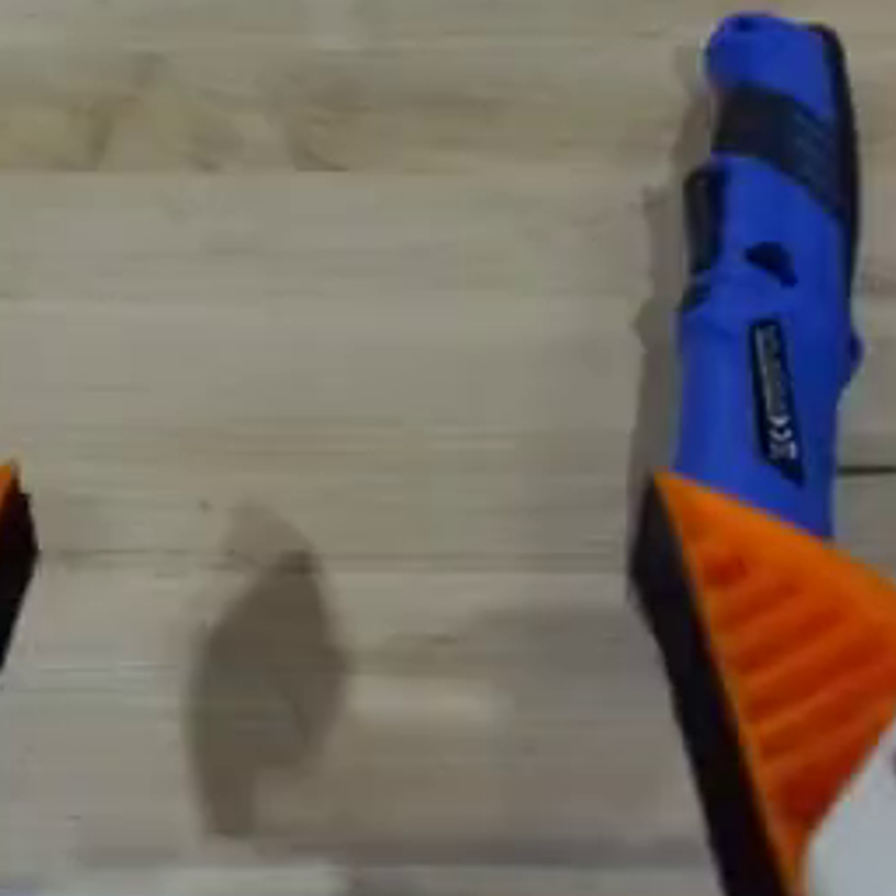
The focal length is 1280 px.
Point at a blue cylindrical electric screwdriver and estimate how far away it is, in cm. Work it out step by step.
Pixel: (768, 341)
Opposite edges: (692, 273), (853, 278)
Size in the image = √((853 − 692)² + (278 − 273)²) = 161 px
Actual size ≈ 4.8 cm
Depth = focal length × actual size ÷ size in the image = 1280 × 4.8 ÷ 161 = 38.2 cm
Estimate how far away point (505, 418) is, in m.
0.422
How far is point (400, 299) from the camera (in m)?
0.432
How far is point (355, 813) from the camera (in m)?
0.397
